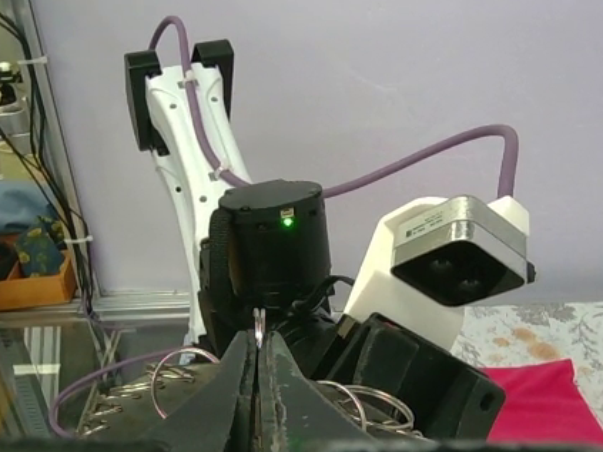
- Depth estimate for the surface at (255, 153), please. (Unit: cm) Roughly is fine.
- 80 cm from the camera.
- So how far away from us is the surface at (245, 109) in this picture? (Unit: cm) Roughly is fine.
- I'd say 78 cm.
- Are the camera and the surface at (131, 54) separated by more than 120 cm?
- No
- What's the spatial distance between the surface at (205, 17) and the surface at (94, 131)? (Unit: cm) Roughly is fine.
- roughly 22 cm
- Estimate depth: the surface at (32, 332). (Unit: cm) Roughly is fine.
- Somewhere near 80 cm.
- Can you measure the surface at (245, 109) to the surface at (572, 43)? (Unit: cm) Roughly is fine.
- Somewhere around 43 cm.
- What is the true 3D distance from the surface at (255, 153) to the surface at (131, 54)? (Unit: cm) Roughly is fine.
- That's roughly 35 cm.
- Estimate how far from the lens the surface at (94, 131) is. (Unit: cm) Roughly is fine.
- Looks like 78 cm.
